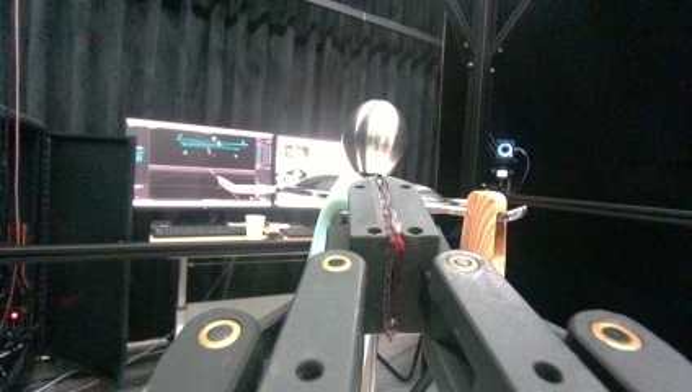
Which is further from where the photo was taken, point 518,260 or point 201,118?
point 201,118

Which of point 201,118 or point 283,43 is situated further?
point 283,43

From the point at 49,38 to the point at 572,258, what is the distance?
2329 millimetres

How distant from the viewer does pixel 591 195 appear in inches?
46.37

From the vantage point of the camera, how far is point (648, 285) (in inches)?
40.58

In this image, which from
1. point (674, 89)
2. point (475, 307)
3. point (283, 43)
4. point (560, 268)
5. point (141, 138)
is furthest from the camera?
point (283, 43)

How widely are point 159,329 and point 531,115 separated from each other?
205.6cm

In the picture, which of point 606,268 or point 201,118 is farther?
point 201,118

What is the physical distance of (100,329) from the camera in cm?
144.8

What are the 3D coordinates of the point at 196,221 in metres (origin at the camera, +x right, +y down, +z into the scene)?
(-0.675, 0.112, 1.595)

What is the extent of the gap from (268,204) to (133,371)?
100.2cm

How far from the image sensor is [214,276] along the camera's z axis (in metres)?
1.814

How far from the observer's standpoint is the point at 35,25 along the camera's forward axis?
1492 mm

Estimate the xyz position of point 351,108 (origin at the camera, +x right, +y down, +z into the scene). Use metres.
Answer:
(0.034, -0.571, 2.309)

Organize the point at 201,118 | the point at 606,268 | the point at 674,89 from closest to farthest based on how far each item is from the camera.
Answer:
1. the point at 674,89
2. the point at 606,268
3. the point at 201,118

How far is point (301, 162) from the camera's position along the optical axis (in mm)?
1724

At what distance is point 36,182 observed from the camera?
1.512 meters

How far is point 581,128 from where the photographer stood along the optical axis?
1.201m

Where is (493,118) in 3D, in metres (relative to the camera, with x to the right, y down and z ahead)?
(0.649, -0.344, 1.556)

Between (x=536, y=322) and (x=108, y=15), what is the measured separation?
7.054 ft

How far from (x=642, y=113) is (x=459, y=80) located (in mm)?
705

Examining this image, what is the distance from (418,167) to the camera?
2620mm

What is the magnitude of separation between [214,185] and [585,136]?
1.431 metres
